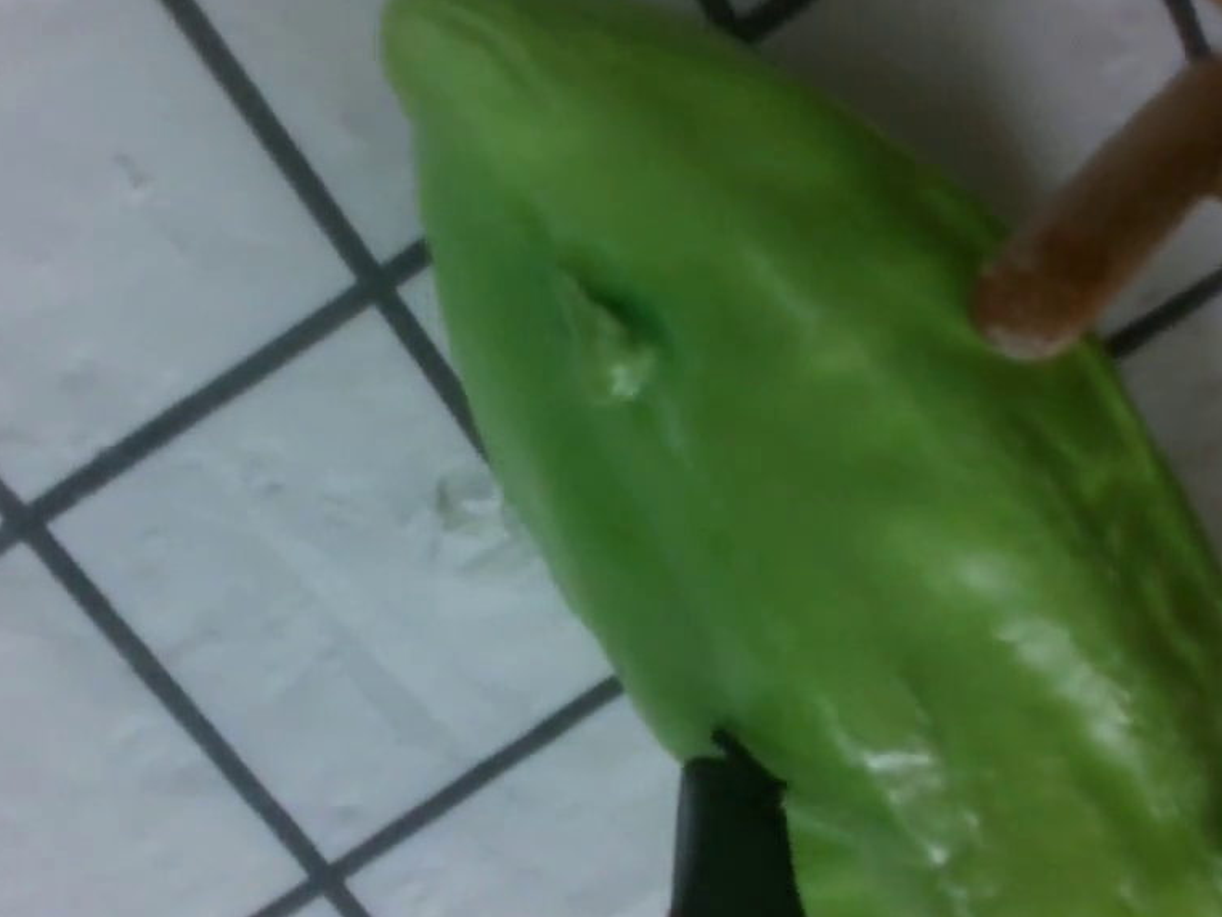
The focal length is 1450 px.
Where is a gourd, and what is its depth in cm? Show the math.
Location: (858, 514)
Edge pixels: (622, 680), (1118, 384)
Span in pixels = √((1118 − 622)² + (680 − 384)²) = 578 px
Physical span ≈ 4.3 cm
Depth = focal length × physical span ÷ span in pixels = 1450 × 4.3 ÷ 578 = 10.8 cm
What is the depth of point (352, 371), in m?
0.13
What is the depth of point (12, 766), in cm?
13.9
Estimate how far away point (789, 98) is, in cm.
9.9
